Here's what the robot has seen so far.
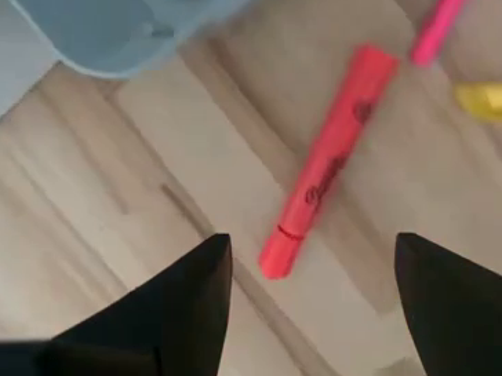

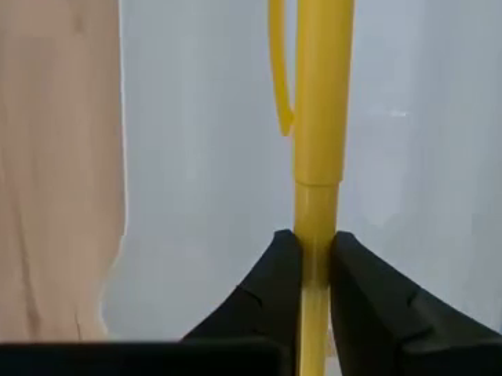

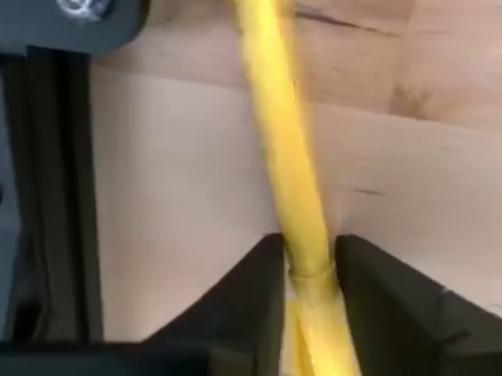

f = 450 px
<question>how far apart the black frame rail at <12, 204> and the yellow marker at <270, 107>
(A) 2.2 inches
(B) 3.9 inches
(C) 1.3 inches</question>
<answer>A</answer>
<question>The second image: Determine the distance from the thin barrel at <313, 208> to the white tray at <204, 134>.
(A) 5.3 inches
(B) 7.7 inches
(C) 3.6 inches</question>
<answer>A</answer>
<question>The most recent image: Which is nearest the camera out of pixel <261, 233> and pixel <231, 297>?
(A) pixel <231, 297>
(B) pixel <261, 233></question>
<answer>A</answer>
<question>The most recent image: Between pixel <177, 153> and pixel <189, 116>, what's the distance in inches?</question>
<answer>0.4 inches.</answer>
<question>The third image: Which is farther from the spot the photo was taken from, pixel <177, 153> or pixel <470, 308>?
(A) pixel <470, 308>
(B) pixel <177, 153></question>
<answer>B</answer>
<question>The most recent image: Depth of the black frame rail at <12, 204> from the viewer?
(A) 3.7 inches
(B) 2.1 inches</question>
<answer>A</answer>
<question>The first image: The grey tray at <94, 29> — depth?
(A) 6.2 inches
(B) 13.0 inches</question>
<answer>A</answer>
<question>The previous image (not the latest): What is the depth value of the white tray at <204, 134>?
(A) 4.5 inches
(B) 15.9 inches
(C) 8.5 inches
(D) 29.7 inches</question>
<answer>C</answer>
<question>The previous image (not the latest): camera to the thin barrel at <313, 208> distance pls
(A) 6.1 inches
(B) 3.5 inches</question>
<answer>B</answer>
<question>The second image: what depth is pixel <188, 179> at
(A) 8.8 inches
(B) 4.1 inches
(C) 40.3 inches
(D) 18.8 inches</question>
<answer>A</answer>
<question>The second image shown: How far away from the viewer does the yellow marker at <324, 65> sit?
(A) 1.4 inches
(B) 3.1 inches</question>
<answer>B</answer>
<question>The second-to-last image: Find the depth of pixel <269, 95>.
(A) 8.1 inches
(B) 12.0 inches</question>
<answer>A</answer>
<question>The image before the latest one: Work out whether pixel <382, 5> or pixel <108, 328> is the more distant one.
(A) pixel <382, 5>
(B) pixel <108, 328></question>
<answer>B</answer>
